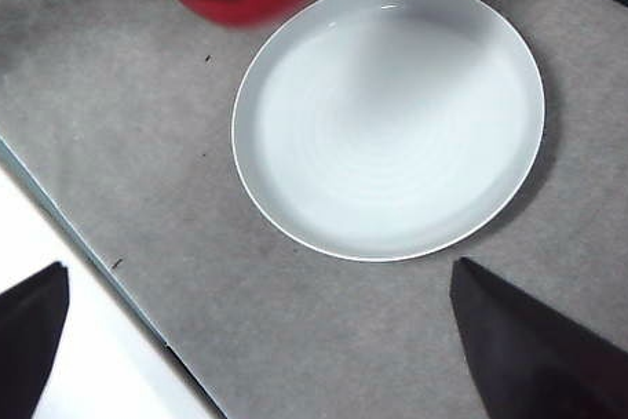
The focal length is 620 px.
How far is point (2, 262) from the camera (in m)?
0.439
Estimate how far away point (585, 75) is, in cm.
35.9
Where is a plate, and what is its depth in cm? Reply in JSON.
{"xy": [389, 119], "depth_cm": 38.5}
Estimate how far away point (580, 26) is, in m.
0.372
